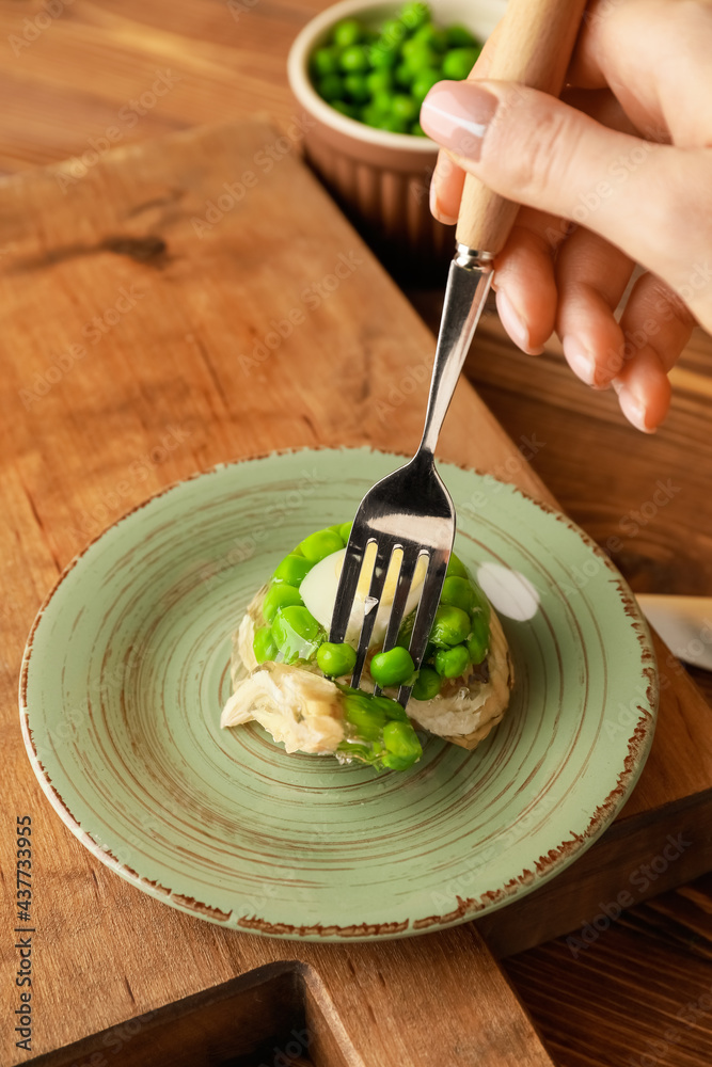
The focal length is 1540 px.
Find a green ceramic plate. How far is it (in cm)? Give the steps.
Position in the image: (319, 808)
Endpoints: (25, 697), (652, 731)
Size in the image = √((652 − 25)² + (731 − 697)²) = 628 px
Physical size ≈ 19.0 cm
Distance from the camera = focal length × physical size ÷ size in the image = 1540 × 19.0 ÷ 628 = 46.6 cm
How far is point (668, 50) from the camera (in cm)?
48.7
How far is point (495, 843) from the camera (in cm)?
43.5
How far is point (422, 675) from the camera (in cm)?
46.6
